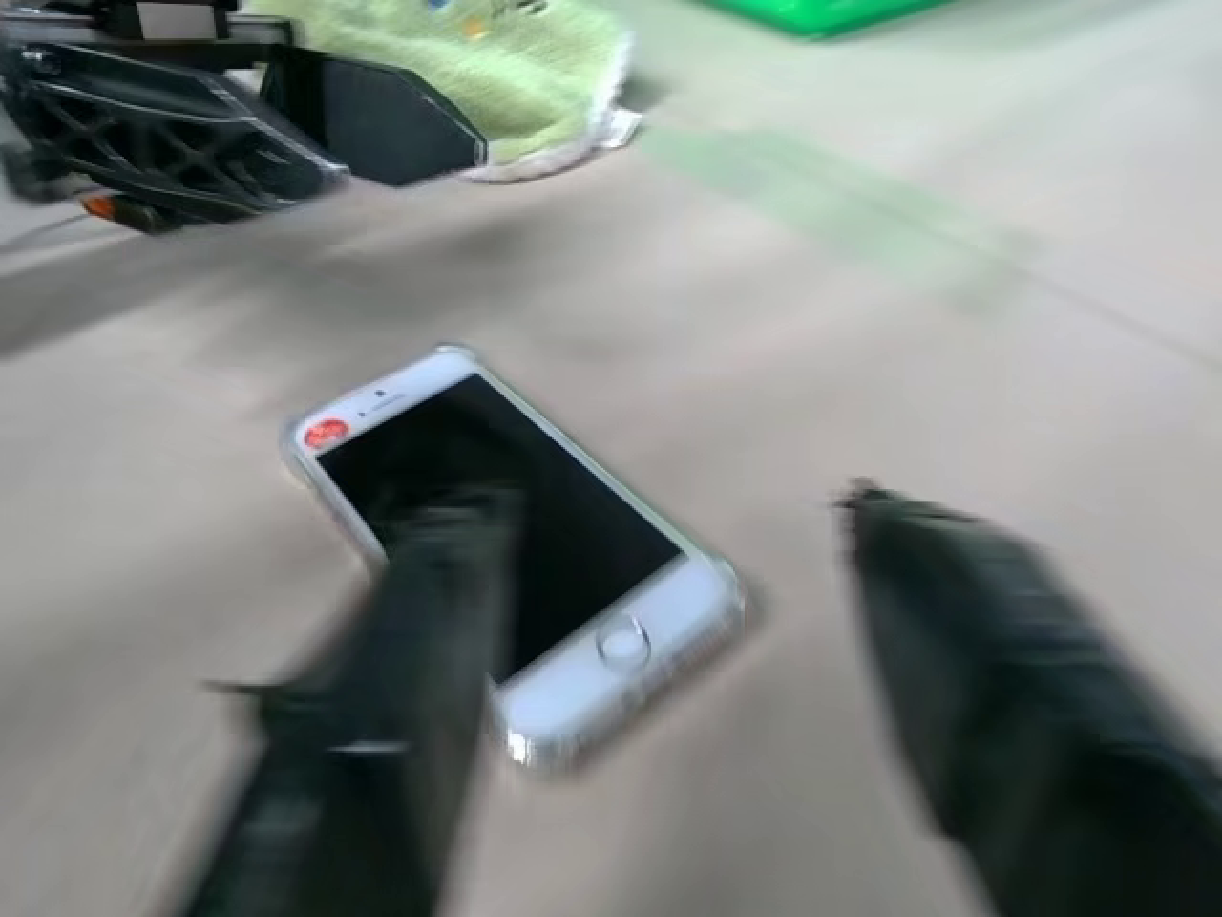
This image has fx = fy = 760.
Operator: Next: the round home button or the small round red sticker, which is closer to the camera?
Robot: the round home button
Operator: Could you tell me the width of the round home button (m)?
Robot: approximately 0.010 meters
